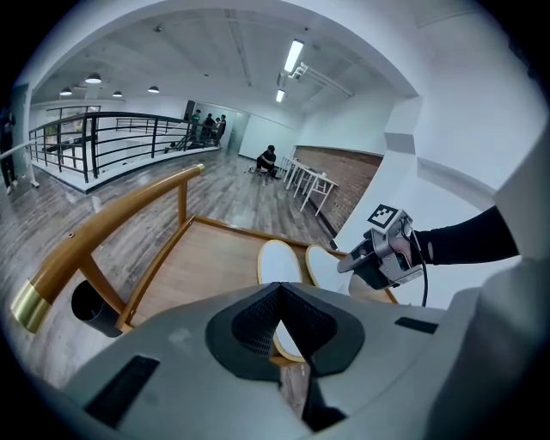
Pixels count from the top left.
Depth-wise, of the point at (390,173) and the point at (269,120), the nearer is the point at (390,173).
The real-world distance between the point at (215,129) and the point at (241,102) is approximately 1.5 m.
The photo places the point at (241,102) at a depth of 4.1 m.
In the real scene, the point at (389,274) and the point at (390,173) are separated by 1.5 m, point to point.
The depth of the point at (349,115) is 2.0 m.
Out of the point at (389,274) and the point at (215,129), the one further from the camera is the point at (215,129).
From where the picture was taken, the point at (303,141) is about 4.3 m away.
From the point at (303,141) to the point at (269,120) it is 1.8 m.
